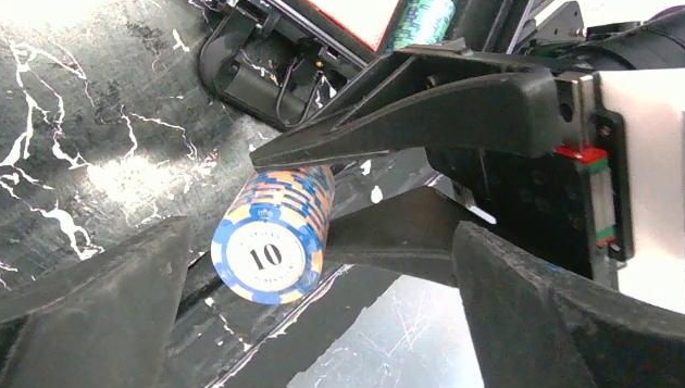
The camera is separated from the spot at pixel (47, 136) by 27.1 centimetres.
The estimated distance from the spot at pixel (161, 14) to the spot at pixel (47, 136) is 10.2 centimetres.
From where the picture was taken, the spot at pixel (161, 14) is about 29.1 centimetres away.
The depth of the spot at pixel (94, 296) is 9.0 centimetres.
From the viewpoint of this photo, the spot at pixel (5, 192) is 26.5 centimetres away.
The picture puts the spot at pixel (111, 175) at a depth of 29.5 centimetres.
